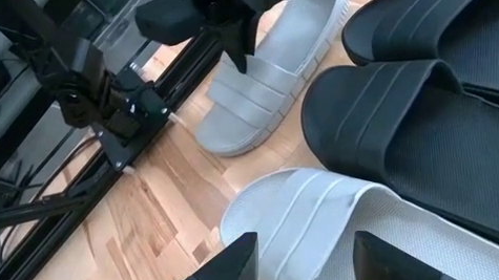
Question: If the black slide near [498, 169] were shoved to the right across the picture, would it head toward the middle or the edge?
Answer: the edge

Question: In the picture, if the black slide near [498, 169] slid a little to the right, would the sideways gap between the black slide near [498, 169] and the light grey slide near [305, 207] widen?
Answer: yes

